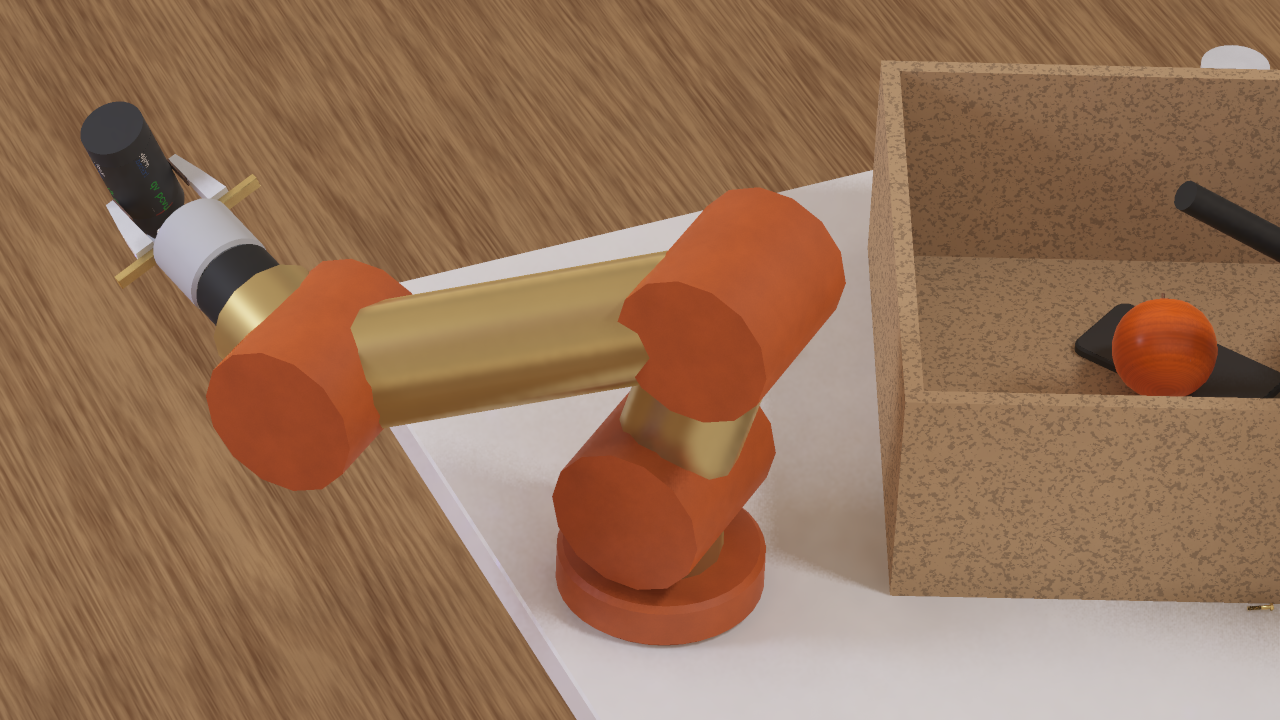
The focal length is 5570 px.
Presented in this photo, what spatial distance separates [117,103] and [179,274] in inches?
5.22

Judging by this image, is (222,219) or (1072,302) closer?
(222,219)

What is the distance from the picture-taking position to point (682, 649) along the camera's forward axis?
3783mm

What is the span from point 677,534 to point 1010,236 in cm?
52.1

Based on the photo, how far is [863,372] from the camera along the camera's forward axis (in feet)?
13.224

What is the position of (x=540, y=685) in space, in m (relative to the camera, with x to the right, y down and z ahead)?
(-0.085, 0.277, 4.731)

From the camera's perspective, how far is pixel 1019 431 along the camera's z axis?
374.6 cm

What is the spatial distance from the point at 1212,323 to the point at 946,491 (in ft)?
1.284

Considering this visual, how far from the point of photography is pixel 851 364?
4038 mm

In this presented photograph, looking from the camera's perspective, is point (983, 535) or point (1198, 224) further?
point (1198, 224)

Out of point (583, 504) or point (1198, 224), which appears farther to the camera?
point (1198, 224)

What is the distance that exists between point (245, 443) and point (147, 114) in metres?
1.699

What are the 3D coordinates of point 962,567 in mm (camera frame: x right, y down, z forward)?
(221, 142, 3820)

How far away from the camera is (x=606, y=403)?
3.992 m

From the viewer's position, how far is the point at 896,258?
3.857 meters

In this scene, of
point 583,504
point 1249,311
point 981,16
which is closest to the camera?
point 583,504

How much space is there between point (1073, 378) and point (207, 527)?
110.8 centimetres

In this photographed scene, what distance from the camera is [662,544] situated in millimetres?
3733

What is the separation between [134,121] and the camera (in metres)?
3.813

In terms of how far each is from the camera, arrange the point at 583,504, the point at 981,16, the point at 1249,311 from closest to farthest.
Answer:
the point at 583,504
the point at 1249,311
the point at 981,16

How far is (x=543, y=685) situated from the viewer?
186.28 inches

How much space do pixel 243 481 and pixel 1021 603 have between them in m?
1.262

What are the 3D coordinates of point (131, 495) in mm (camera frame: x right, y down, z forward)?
(-449, 120, 4913)
